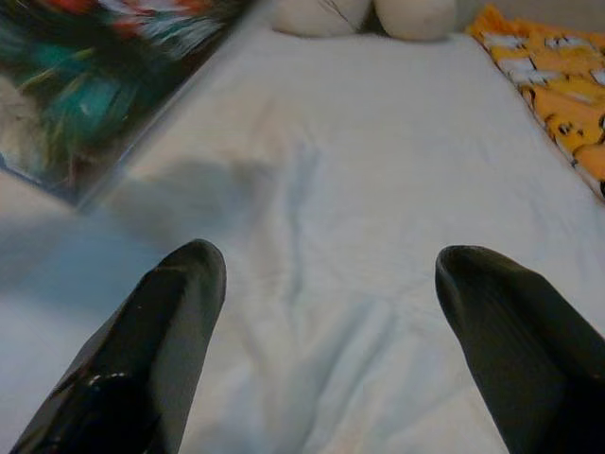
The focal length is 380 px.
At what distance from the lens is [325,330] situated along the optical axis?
23.1 cm

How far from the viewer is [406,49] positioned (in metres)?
0.84

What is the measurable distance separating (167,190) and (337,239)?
160 mm

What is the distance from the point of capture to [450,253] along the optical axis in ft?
0.32

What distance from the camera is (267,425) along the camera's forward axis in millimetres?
188

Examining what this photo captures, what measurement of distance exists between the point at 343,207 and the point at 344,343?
14.4cm

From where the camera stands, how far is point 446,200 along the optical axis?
14.28 inches

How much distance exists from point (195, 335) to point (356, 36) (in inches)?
39.09

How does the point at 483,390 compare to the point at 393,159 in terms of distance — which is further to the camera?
the point at 393,159

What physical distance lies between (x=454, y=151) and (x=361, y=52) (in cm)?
46.3

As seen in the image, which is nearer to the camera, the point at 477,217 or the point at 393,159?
the point at 477,217

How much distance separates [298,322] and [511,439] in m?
0.17

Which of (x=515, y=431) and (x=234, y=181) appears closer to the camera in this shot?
(x=515, y=431)

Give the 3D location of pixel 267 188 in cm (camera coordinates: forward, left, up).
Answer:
(35.5, 3.1, 3.1)

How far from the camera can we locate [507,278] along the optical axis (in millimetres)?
75

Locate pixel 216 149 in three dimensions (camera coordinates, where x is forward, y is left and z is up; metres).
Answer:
(0.416, 0.091, 0.079)

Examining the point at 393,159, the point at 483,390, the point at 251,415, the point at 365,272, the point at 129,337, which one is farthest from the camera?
the point at 393,159

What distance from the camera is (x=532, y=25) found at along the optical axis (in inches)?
39.59

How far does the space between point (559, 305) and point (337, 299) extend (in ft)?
0.62

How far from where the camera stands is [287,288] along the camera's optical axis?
25.6cm

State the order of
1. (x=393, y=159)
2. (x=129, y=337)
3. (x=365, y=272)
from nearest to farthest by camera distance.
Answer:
(x=129, y=337), (x=365, y=272), (x=393, y=159)

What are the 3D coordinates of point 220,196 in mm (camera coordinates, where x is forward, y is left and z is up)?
(341, 71, 23)

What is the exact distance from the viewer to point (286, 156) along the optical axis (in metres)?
0.41
